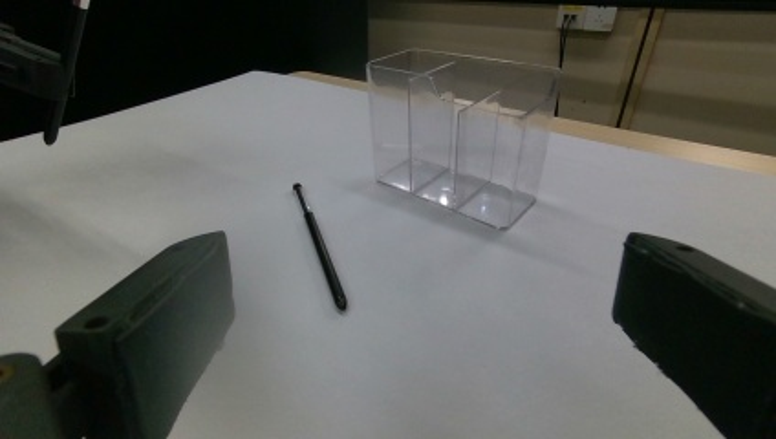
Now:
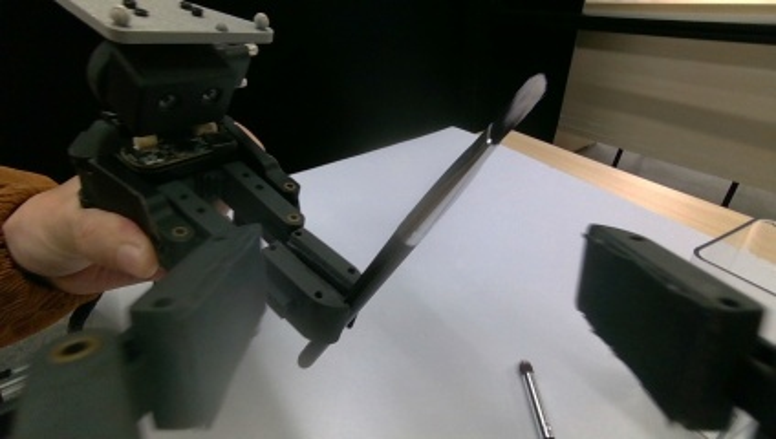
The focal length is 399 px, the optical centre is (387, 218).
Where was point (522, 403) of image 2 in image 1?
[295, 206]
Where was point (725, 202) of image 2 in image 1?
hidden
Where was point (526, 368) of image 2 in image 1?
[296, 186]
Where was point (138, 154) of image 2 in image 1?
out of view
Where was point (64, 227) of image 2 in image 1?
out of view
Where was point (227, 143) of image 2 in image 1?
moved
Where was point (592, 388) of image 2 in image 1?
[343, 189]
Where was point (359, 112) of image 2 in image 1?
[164, 76]
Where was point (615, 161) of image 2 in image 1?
hidden
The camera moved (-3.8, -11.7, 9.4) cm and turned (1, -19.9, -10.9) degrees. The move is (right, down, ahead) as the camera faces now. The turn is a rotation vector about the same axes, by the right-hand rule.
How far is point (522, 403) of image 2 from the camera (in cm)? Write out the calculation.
In image 1: (295, 206)
Lens distortion: small
With the camera's turn undone = (295, 206) rotated by (-1, 19.9, 10.9) degrees = (438, 209)
Parallax in y = 209 - 403 = -194 px
Pixels from centre = 209 - 218 = -9 px
Depth = (focal length × move down - pixels from centre × move ahead) / parallax = (399 × (-11.7) - (-9) × 9.4) / (-194) = (-4668.3 - (-84.6)) / (-194) = -4583.7 / (-194) = 23.6 cm
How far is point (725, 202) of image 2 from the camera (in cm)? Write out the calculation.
In image 1: hidden, so can't triangulate
Estimated depth ≈ 152.3 cm
